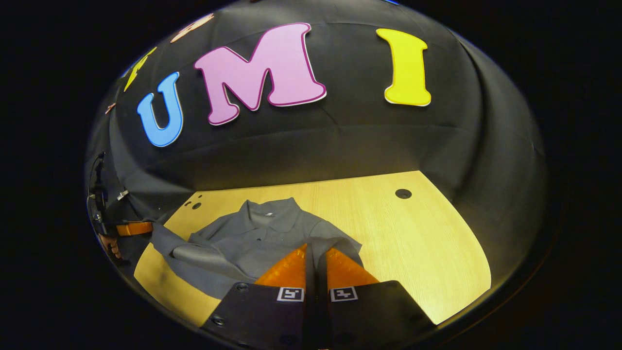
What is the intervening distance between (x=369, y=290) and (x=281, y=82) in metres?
0.437

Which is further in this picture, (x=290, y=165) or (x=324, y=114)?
(x=290, y=165)

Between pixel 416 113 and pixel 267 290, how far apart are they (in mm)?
529

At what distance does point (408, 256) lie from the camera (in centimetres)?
23.4

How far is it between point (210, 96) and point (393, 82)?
1.671ft

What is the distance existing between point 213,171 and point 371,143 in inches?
23.53

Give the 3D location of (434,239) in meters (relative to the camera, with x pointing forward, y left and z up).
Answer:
(0.241, -0.271, -0.152)

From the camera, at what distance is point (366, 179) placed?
0.525 m

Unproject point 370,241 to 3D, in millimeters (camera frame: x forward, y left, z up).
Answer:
(303, -128, -155)

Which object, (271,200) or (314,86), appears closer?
(314,86)

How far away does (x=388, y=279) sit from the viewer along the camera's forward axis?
20.4cm

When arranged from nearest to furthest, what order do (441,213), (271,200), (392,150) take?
(441,213) → (392,150) → (271,200)

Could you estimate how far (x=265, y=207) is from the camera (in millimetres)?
484

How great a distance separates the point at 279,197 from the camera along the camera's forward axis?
1.740 ft

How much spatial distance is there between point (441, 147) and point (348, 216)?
450 millimetres

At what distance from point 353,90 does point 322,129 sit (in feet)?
0.489

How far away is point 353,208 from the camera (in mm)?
413

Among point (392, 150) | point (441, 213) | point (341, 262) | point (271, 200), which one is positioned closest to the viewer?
point (341, 262)

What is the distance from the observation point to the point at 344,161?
0.496m

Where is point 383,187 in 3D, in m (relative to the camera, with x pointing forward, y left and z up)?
(0.467, -0.229, -0.029)

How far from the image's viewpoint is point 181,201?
61.7cm

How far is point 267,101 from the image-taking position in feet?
1.149

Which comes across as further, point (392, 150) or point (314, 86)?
point (392, 150)
